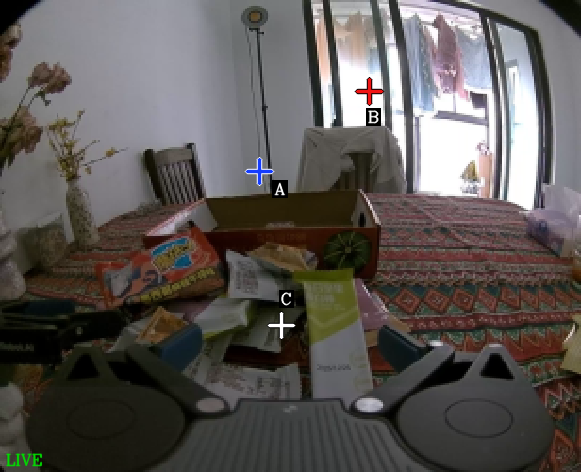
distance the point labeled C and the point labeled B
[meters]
2.22 meters
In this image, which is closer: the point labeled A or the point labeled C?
the point labeled C
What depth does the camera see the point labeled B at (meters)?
1.81 meters
